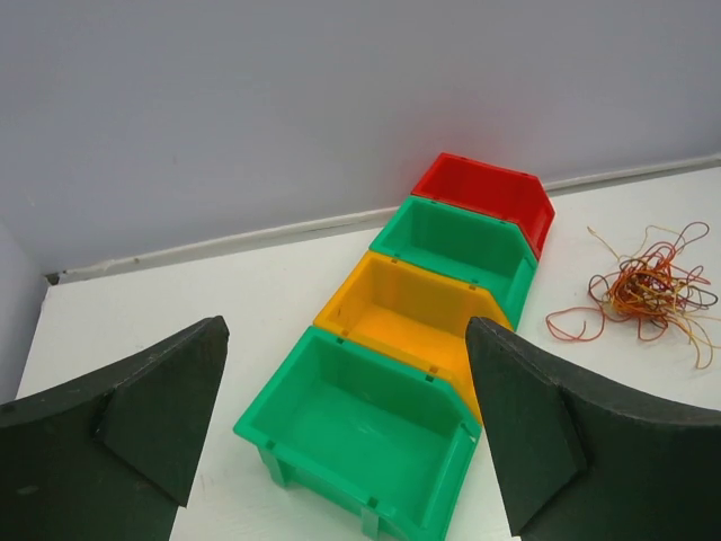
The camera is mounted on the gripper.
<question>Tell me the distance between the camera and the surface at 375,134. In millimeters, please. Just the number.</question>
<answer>587</answer>
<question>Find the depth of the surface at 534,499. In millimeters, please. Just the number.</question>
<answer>95</answer>
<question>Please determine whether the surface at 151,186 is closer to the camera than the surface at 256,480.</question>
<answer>no</answer>
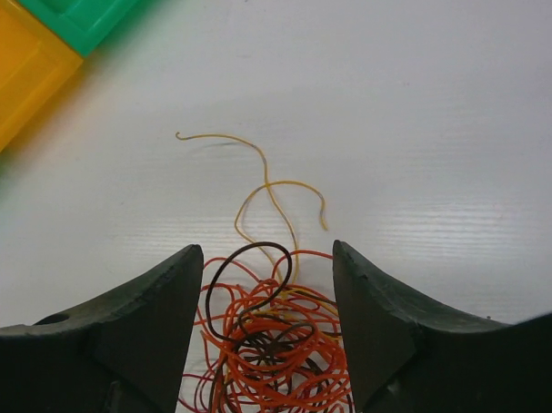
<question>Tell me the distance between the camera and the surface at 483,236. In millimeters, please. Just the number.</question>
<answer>225</answer>
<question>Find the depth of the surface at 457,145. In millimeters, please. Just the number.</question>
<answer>237</answer>
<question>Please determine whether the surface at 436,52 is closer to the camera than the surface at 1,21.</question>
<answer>yes</answer>
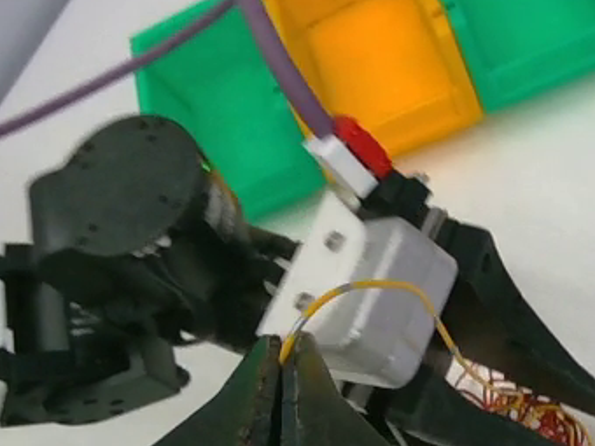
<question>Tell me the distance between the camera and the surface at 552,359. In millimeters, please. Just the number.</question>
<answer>267</answer>
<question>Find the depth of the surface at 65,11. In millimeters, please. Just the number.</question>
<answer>769</answer>
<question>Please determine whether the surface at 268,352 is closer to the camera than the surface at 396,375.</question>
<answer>yes</answer>
